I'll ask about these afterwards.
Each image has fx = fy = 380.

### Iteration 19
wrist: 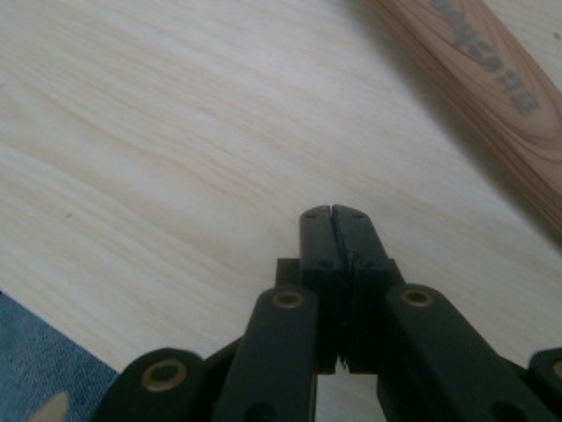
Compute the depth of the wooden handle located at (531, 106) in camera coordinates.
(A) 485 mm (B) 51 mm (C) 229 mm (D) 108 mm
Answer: D
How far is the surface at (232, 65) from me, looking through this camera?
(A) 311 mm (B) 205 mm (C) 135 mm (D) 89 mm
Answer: C
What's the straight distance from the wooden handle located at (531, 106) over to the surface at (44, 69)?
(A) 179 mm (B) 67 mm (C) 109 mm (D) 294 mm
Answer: A
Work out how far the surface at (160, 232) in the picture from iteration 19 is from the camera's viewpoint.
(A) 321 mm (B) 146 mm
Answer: B

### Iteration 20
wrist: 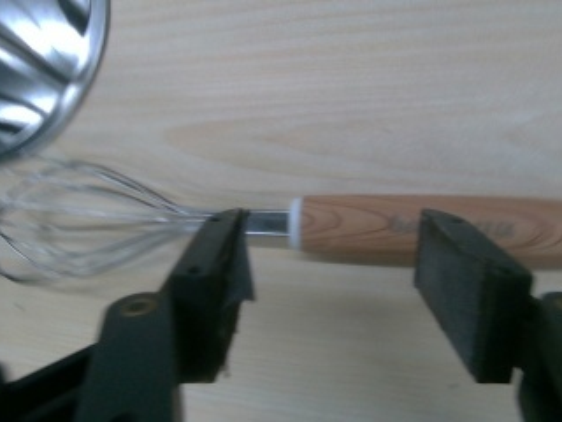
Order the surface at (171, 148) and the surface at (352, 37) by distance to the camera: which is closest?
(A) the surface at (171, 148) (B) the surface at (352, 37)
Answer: B

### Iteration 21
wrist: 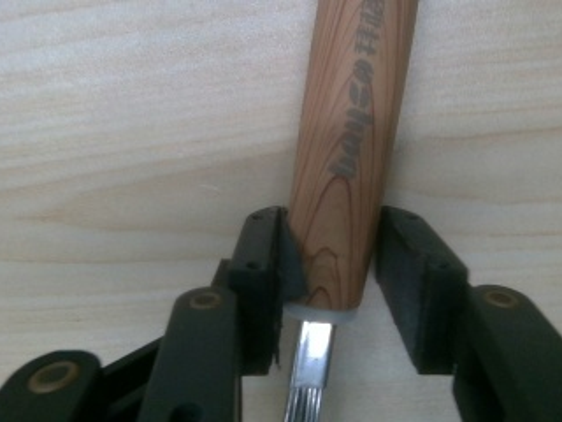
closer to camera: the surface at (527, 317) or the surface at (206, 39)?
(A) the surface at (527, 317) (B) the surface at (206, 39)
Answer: A

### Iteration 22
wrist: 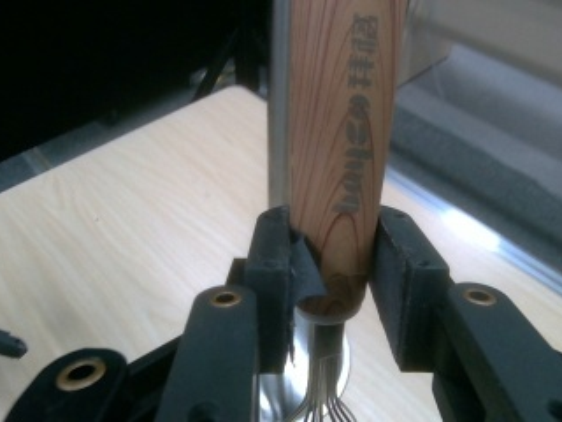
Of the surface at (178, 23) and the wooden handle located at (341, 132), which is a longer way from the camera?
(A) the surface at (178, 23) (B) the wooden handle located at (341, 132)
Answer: A
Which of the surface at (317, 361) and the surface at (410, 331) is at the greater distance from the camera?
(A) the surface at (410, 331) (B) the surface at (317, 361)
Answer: B
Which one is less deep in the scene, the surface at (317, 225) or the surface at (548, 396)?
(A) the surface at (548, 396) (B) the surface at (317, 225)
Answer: A
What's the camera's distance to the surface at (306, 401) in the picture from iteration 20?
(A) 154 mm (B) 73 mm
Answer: A
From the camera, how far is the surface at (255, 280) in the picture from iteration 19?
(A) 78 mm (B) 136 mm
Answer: B
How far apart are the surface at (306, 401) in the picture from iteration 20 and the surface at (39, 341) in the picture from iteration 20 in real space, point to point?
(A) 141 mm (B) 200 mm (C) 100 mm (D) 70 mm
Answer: A
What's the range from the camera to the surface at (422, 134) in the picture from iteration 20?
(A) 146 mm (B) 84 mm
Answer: A
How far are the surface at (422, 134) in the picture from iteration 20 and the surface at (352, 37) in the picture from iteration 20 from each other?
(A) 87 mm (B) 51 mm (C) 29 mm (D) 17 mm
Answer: B
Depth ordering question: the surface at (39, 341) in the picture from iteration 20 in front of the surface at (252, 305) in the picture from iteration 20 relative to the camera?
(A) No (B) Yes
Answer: A
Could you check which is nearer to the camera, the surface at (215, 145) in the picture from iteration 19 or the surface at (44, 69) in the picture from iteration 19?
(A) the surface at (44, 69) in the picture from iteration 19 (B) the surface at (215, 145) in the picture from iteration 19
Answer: B
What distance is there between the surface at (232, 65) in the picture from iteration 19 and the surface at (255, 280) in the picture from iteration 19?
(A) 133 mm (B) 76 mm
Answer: B
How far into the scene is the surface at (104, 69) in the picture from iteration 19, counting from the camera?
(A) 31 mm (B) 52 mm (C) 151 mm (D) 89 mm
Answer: C
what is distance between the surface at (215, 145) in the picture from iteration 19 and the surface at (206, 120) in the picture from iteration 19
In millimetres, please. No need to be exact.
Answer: 10 mm
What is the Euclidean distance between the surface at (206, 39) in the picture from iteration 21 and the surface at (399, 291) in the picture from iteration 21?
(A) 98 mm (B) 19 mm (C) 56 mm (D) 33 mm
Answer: A
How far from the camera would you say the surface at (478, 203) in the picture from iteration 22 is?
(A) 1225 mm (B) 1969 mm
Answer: A
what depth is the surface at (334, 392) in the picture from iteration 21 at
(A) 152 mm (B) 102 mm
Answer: A
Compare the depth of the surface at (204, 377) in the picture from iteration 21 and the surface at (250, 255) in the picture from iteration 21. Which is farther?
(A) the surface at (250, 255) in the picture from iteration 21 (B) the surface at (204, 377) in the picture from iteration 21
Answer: A
